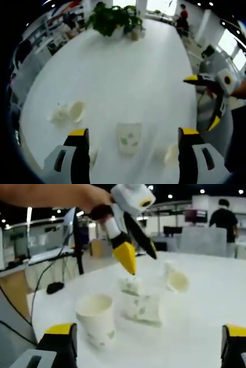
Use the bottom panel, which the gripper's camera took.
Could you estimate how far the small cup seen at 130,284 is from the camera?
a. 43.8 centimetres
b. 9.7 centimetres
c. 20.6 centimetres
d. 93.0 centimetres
a.
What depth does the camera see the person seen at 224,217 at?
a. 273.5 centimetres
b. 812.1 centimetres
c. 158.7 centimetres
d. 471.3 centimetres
c.
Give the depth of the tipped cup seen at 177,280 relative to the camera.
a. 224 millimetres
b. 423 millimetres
b.
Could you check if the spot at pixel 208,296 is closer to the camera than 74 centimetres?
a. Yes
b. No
a.
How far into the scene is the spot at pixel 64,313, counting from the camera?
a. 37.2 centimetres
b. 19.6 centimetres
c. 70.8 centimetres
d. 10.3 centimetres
a.
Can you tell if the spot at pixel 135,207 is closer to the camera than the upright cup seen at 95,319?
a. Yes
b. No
b.
